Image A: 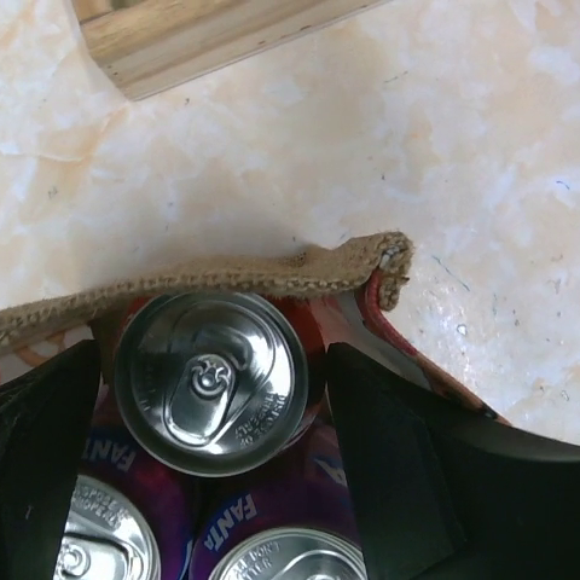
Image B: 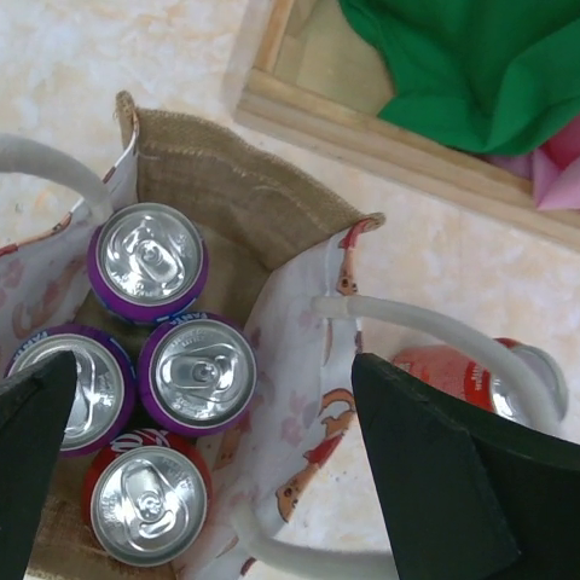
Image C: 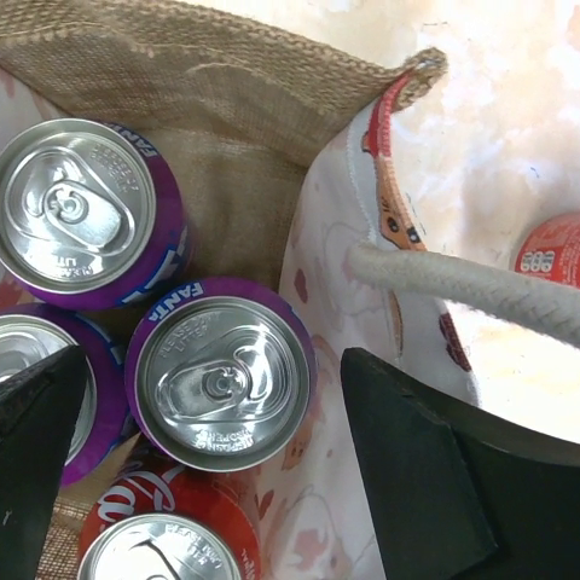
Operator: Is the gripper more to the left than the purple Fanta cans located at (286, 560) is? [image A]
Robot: yes
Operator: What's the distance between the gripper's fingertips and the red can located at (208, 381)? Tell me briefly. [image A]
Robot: roughly 25 mm
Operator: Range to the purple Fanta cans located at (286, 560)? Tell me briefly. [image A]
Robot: Estimated at 127 mm.
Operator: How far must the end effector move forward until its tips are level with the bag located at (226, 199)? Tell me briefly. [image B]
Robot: The bag located at (226, 199) is 148 mm ahead.
